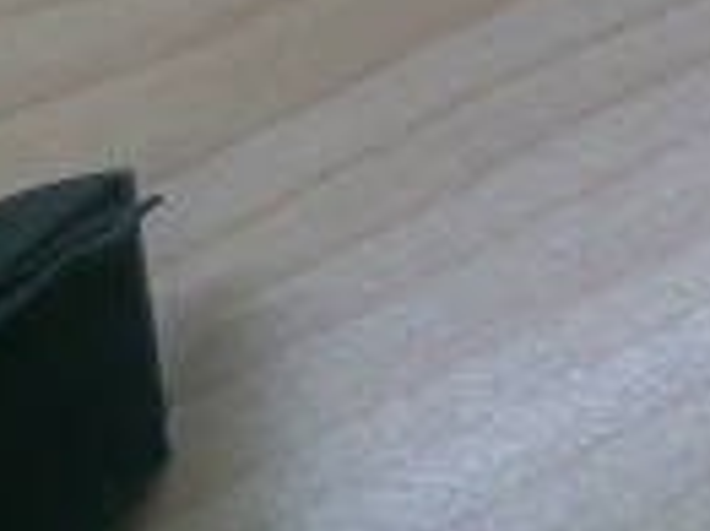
The point at (371, 170) or the point at (8, 300): which one is farther away from the camera?
the point at (371, 170)

Distance of the point at (311, 268) from the lens?
11.4 cm

depth of the point at (327, 409)
10.9 cm

The point at (588, 40) — depth?
11.6 cm

How far does the point at (192, 62) lie from the point of view of this shot?
12.3 cm

How far is the point at (192, 62) away from the point at (371, 170)?
2.2 cm

